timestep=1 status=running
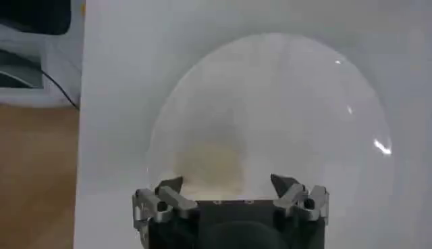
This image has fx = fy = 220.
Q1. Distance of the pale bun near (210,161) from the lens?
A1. 27.0 cm

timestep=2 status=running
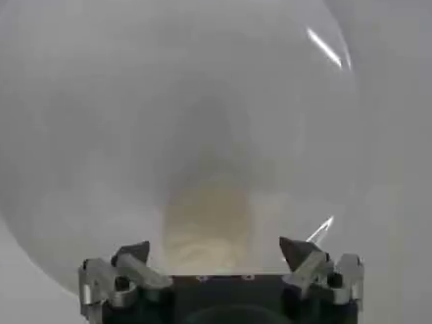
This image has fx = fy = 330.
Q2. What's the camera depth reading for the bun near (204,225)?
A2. 28.6 cm

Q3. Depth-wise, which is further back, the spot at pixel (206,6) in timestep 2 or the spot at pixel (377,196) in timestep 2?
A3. the spot at pixel (377,196) in timestep 2

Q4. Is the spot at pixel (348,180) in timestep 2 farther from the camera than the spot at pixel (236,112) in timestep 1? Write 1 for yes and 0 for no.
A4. 1

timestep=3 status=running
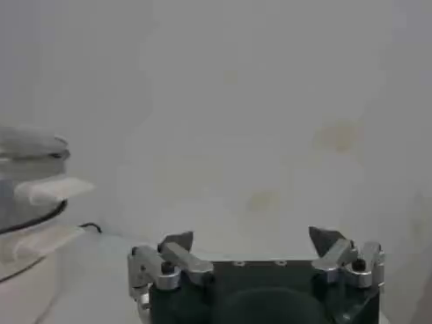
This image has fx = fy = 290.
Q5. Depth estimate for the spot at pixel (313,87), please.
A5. 60.9 cm

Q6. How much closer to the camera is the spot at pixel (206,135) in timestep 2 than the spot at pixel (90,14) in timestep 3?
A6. 39.4 cm

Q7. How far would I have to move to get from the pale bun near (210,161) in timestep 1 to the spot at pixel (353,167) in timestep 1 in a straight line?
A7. 20.7 cm

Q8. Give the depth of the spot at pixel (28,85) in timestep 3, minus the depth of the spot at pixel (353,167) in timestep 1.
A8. 39.6 cm

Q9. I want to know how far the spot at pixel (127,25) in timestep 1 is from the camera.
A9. 25.3 cm

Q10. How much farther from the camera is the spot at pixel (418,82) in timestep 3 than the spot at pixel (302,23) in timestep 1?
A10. 27.8 cm

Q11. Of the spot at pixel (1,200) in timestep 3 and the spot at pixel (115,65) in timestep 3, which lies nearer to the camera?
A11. the spot at pixel (1,200) in timestep 3

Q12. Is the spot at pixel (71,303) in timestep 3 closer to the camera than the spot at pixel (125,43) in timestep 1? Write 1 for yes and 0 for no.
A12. 0

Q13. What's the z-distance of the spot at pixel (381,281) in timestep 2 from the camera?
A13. 36.2 cm

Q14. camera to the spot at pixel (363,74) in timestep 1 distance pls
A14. 31.8 cm

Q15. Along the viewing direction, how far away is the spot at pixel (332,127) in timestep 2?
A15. 31.6 cm

